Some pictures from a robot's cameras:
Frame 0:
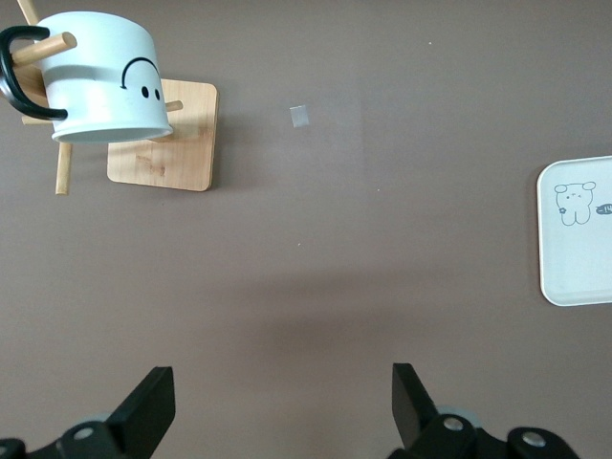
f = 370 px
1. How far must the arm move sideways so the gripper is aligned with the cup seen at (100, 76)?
left: 0.149 m
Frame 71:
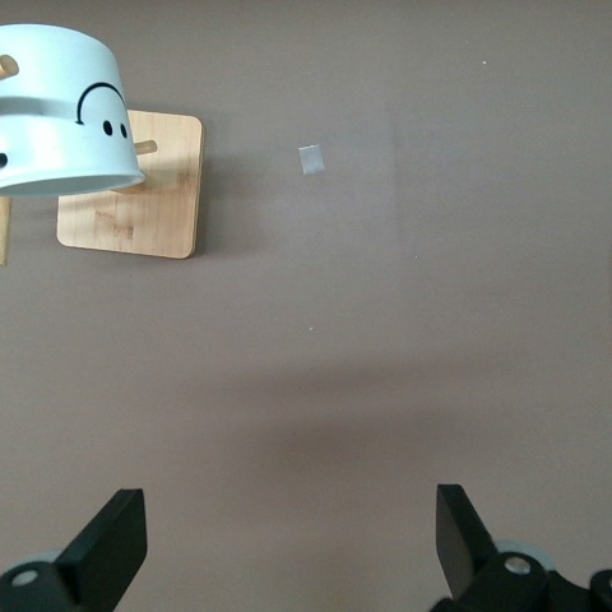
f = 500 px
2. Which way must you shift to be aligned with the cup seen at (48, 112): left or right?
left
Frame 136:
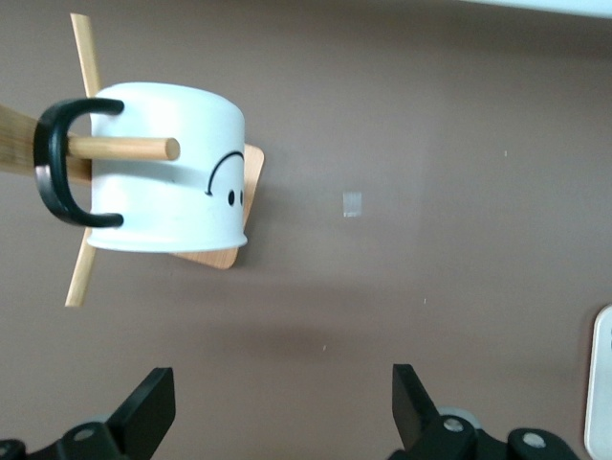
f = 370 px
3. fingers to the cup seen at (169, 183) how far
approximately 0.114 m
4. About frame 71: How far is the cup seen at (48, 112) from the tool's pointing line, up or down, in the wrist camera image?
up: 0.167 m
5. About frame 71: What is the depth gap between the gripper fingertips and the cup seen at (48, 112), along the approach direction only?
approximately 0.136 m
